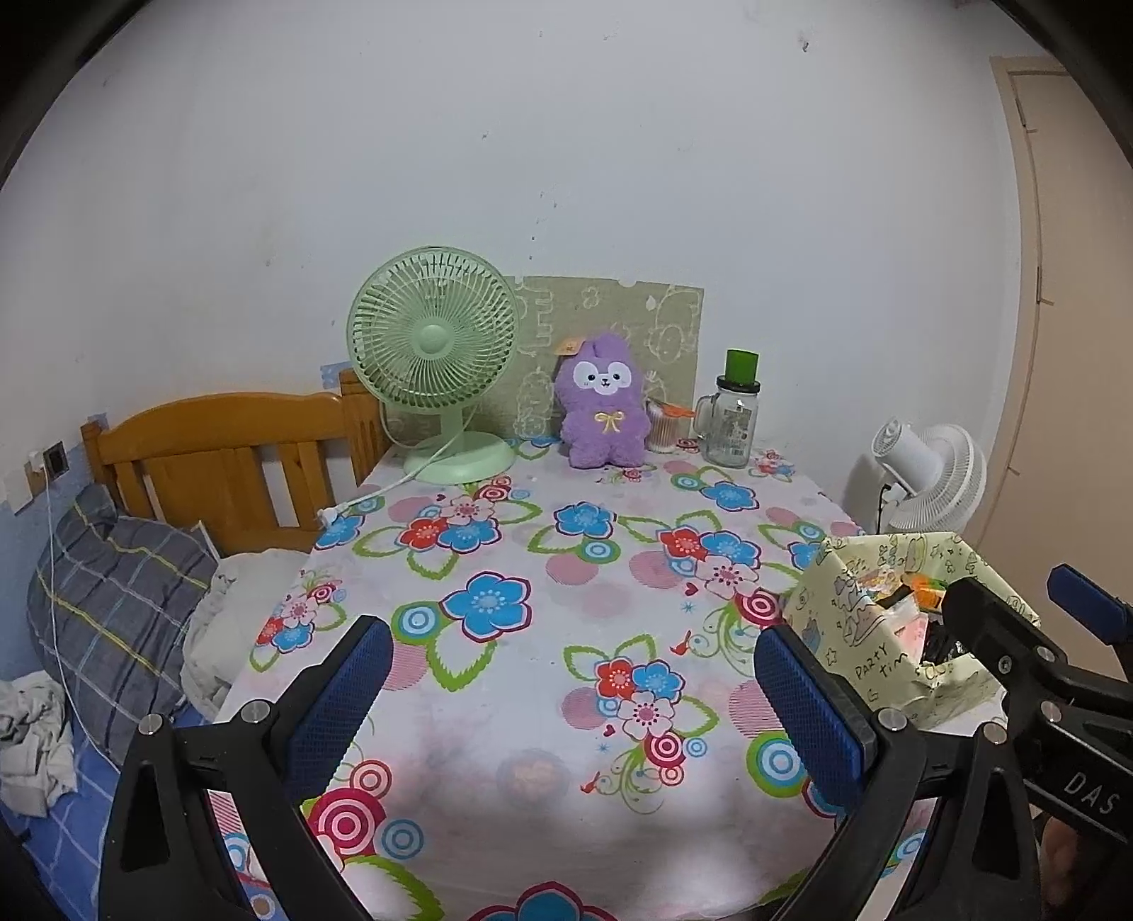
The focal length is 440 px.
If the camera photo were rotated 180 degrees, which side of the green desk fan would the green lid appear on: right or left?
left
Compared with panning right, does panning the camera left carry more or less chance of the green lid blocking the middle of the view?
less
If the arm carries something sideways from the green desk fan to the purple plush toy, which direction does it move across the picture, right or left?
right
